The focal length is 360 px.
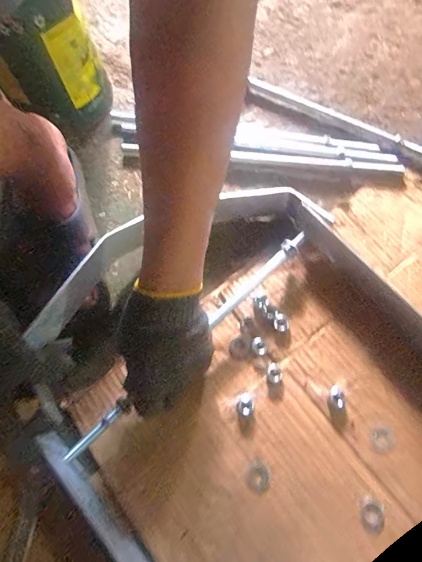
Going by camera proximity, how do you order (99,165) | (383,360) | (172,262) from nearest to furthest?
(172,262) → (383,360) → (99,165)

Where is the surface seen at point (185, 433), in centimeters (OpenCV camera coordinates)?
(-3.0, 17.5, 41.0)

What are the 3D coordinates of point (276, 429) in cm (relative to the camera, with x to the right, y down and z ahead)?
(7.5, 17.0, 40.9)

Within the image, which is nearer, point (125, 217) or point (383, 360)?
point (383, 360)

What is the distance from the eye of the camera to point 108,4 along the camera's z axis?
72.8 centimetres

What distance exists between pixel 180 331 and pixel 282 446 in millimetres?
173

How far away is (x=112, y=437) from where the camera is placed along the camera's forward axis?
1.346 feet

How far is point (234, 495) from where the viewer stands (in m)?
0.39

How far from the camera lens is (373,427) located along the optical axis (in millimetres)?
407

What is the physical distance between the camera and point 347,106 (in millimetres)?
596

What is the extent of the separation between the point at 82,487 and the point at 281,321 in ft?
0.92

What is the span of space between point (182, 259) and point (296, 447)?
0.25 metres

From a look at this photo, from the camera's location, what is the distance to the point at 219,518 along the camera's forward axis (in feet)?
1.25

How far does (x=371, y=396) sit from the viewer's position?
1.372ft

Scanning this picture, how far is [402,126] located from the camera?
574 mm

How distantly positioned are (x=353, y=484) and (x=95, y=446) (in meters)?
0.29

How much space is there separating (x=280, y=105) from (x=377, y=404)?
1.596 feet

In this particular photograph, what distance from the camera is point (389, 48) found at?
66.3cm

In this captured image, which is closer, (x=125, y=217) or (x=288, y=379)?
(x=288, y=379)

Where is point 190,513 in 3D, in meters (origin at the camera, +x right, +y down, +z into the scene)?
(-0.022, 0.249, 0.382)

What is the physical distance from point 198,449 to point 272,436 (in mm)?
85

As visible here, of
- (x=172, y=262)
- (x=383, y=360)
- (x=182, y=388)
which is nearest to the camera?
(x=172, y=262)

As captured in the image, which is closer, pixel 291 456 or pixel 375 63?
pixel 291 456
